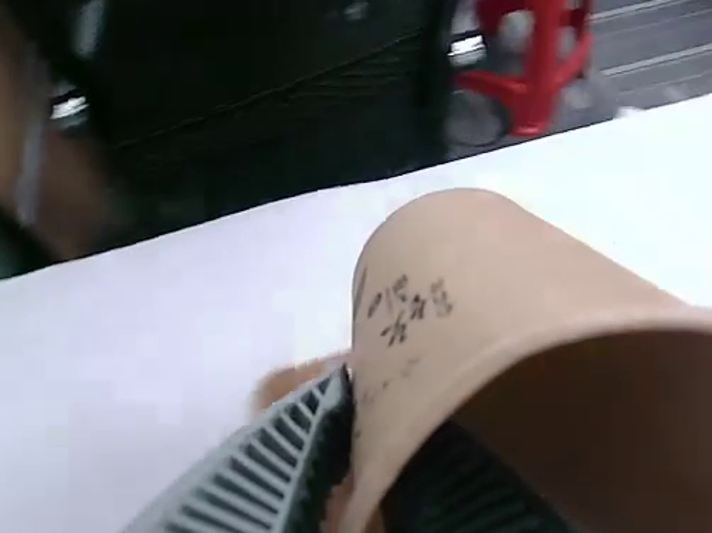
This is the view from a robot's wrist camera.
What depth would a depth sensor at the camera report for the point at [678, 40]? Report lengths in cm.
=> 165.3
Work out how far the point at [380, 61] is from the camera's viewpoint. Report lengths in cm.
=> 74.3
By what amount is the point at [531, 119] deeper than the point at [241, 519]? Report lengths in cm.
=> 132.4
Distance of the point at [341, 277] from the lens? Report lengths in cm.
=> 48.3
Measure how far the point at [531, 119] and the point at [698, 13] are from each other. Report lengths in cm.
=> 72.1
I'd like the distance from the camera to the point at [698, 13]. Report lengths in cm.
=> 171.6
What's the distance from my viewpoint to the point at [121, 88]? Report lengths in cm.
=> 66.7
Work out how far the point at [380, 61] is from the point at [341, 277]. Report lengths in cm.
=> 36.0
